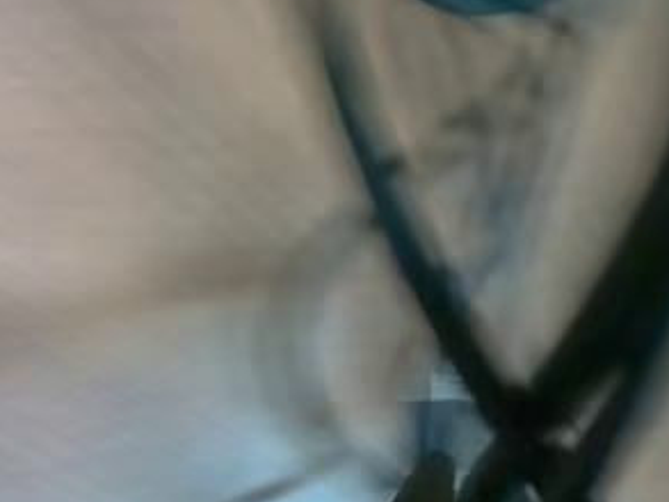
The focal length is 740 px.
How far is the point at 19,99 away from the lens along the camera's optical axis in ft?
0.493

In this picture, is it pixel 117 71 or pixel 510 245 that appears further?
pixel 510 245

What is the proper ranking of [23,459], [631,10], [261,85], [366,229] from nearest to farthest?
[23,459], [261,85], [366,229], [631,10]

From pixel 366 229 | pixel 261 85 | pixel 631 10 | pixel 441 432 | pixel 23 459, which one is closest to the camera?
pixel 23 459

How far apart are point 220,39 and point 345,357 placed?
85 mm

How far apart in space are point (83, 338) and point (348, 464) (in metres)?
0.079

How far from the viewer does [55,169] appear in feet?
0.509

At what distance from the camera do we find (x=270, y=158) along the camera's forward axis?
0.599ft

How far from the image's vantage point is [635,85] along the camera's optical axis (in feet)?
0.895

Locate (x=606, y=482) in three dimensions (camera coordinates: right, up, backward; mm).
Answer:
(107, -92, -282)

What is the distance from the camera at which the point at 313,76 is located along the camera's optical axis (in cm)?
18.7

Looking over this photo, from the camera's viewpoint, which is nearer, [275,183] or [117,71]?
[117,71]

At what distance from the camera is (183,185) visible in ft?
0.559

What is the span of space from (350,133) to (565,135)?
0.093 m

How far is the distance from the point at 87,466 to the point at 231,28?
0.099 meters

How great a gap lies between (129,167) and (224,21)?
1.57 inches

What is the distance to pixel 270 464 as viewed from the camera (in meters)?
0.189

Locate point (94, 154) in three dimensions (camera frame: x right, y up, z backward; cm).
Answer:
(-4.7, 2.0, -15.9)

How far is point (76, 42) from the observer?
0.155 metres

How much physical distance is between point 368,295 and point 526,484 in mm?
100

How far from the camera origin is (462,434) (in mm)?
228

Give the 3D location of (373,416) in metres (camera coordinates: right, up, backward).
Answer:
(0.011, -0.045, -0.207)

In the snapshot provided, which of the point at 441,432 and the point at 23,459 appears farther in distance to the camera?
the point at 441,432
